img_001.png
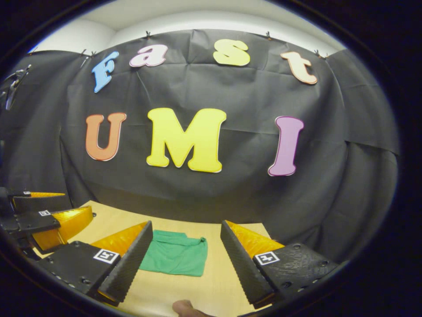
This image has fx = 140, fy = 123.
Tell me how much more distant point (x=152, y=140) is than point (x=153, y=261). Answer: 246 millimeters
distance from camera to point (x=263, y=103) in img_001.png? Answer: 584 millimeters
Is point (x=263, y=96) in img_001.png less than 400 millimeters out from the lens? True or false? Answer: False
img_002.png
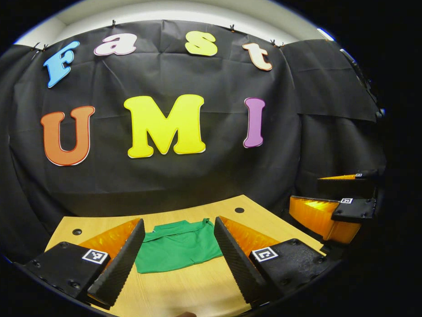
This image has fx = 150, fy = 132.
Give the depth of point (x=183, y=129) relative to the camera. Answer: 603 millimeters
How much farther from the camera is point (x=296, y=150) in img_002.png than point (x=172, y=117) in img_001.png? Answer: 169 millimeters
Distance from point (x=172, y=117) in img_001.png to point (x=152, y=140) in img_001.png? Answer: 151 millimeters
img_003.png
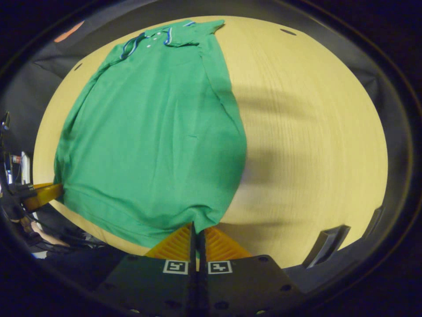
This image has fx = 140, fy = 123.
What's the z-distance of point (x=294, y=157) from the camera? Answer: 125 millimeters
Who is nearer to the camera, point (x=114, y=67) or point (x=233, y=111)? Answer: Point (x=233, y=111)
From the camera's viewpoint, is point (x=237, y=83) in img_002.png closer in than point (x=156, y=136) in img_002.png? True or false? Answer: False
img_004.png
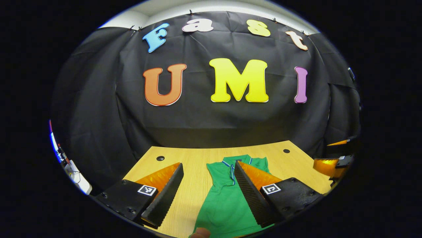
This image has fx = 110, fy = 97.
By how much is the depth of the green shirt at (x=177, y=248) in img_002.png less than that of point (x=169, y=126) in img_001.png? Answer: 177 millimeters
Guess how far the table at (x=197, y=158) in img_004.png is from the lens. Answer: 556 millimeters
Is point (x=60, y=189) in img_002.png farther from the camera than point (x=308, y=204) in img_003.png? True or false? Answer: True
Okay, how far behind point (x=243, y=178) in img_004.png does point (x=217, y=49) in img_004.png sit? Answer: 384 millimeters
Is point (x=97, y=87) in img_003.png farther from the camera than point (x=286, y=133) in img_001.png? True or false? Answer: False
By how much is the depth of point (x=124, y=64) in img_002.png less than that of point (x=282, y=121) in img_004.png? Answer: 146 millimeters
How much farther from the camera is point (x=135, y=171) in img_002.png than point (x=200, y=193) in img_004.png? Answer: 229 millimeters
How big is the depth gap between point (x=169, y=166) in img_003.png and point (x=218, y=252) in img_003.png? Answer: 56 millimeters
